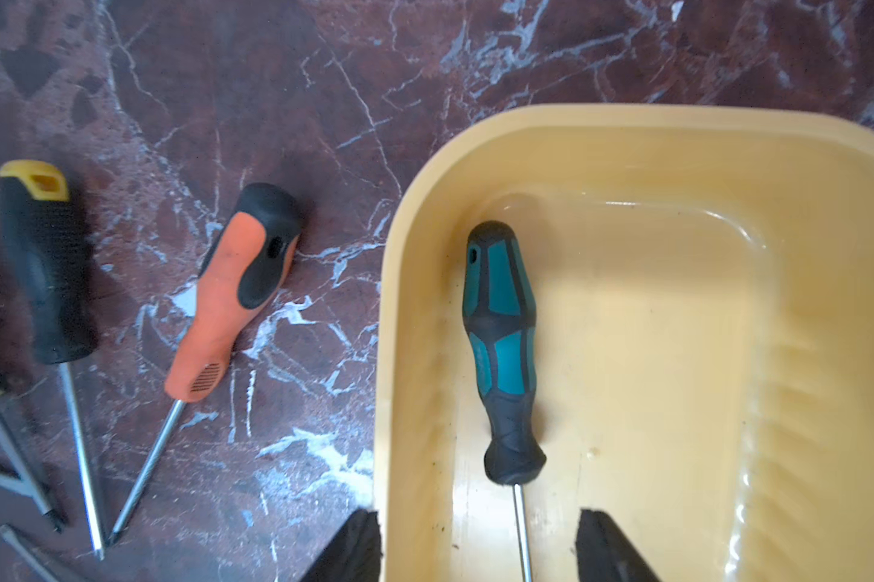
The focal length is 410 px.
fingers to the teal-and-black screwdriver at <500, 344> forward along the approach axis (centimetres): 6.8
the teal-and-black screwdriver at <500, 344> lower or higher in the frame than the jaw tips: higher
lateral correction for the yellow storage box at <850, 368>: right
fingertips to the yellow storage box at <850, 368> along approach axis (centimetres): 5.3
